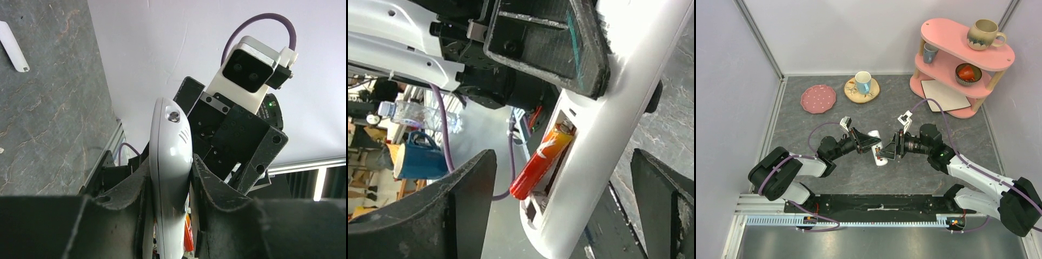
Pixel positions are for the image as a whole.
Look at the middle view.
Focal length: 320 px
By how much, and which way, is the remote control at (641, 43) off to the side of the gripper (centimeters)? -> right: 2.9
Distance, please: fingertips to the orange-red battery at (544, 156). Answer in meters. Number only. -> 0.009
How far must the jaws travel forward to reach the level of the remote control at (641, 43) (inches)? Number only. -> 0.4
